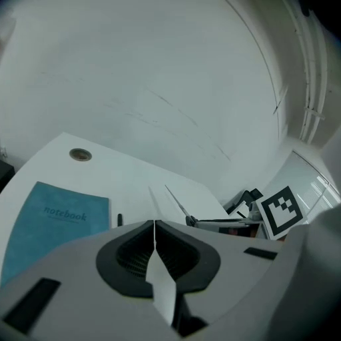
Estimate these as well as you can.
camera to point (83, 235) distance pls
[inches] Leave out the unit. 3.8
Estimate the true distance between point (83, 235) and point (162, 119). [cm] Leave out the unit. 61.6
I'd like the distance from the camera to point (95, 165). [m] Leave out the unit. 0.232
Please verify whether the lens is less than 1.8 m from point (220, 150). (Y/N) Y
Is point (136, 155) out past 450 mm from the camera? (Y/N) Y
